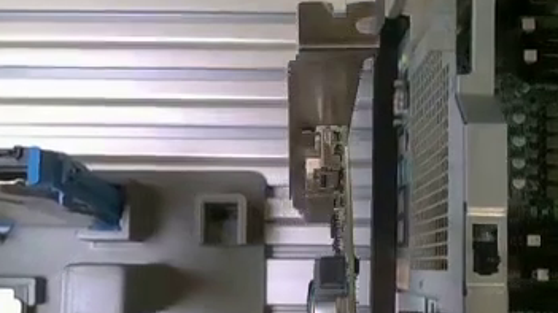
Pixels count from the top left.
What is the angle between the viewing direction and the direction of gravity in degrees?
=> 10
